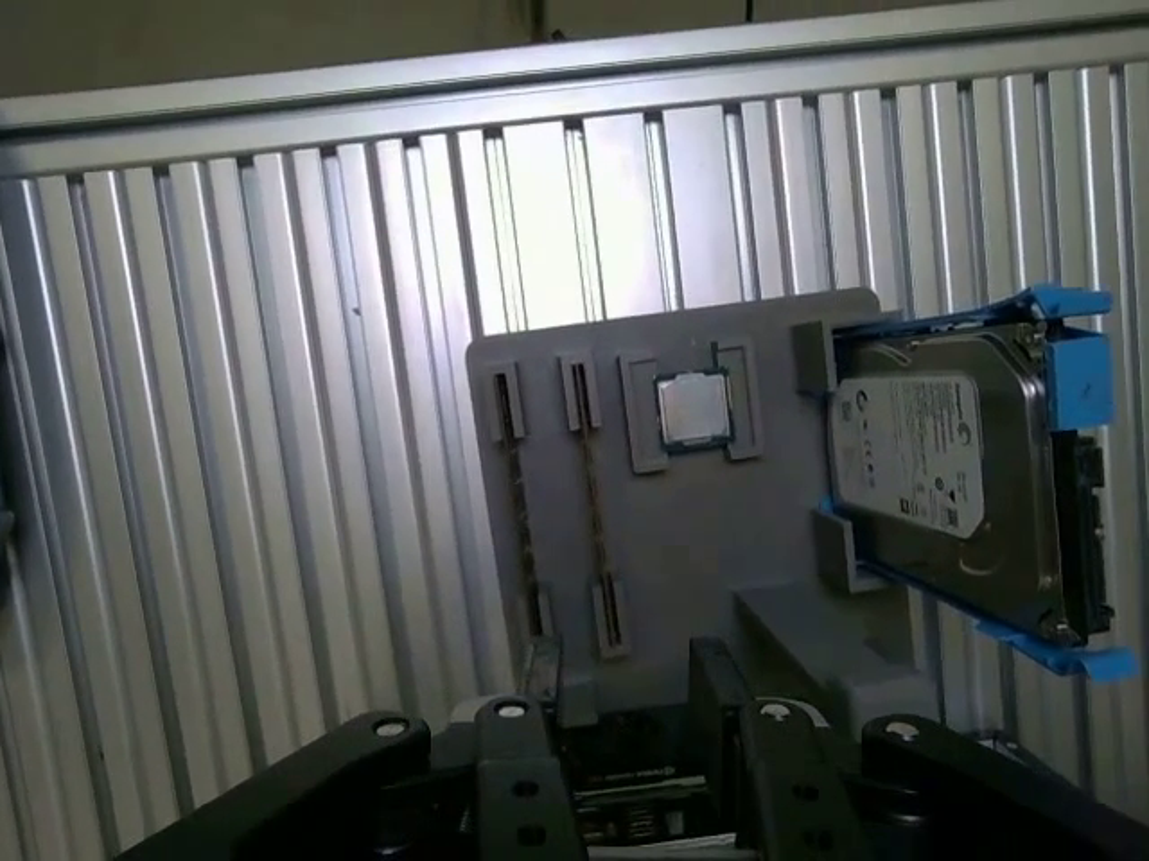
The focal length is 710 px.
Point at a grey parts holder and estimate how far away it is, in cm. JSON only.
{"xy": [704, 524], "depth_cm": 35.1}
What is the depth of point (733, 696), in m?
0.123
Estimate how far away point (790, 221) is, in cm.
34.9
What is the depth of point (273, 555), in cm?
35.2
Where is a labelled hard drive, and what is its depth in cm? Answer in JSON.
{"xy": [966, 485], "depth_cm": 24.3}
